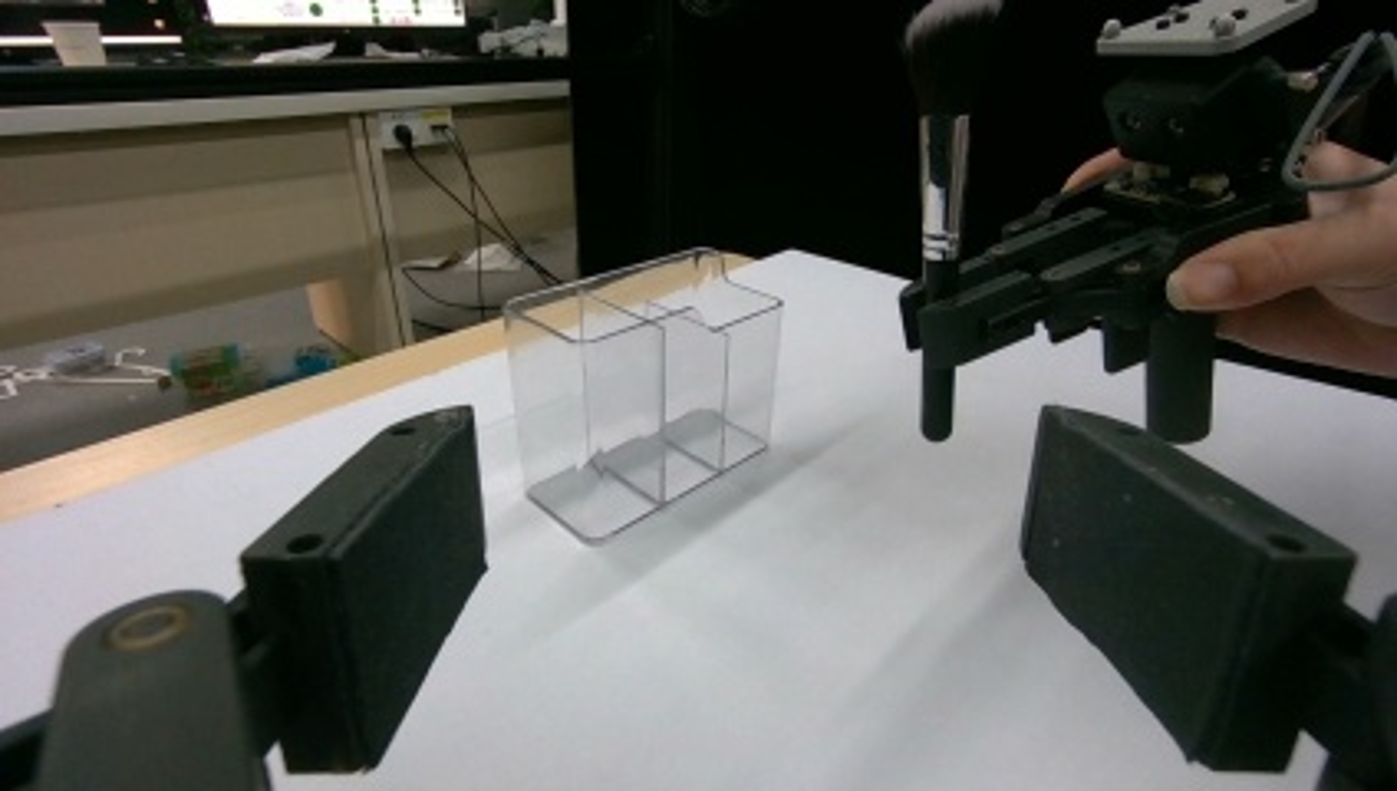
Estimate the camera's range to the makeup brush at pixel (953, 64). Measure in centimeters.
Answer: 20.9 cm
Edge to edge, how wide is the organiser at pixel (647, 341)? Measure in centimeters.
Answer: 13.3 cm
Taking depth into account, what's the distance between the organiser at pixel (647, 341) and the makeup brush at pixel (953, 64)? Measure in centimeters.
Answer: 15.2 cm
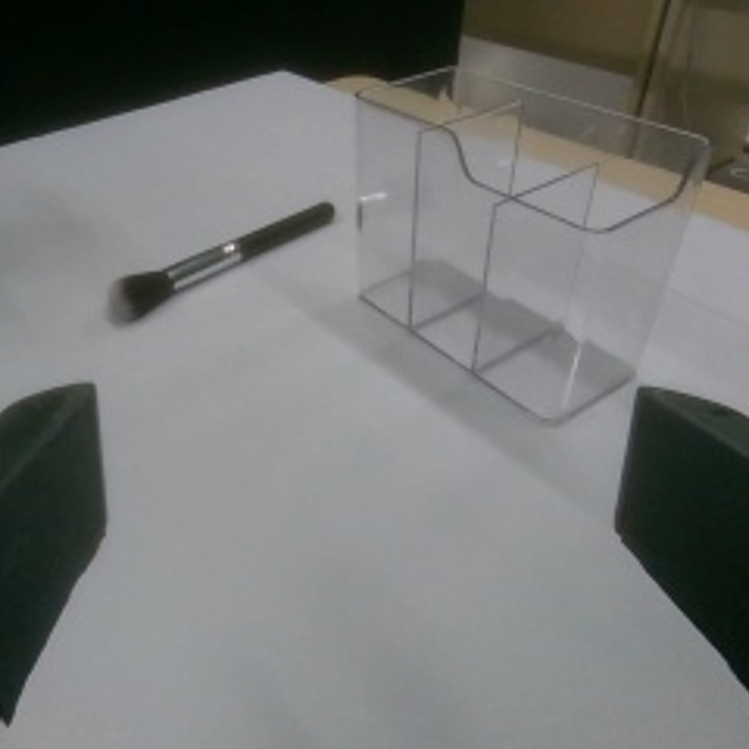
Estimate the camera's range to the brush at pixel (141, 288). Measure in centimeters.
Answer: 34.8 cm
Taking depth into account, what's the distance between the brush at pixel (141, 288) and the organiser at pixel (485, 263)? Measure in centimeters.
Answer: 17.5 cm
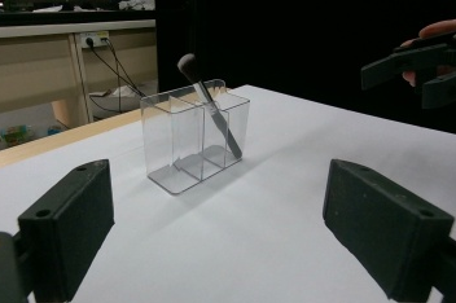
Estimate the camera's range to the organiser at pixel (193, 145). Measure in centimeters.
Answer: 30.9 cm
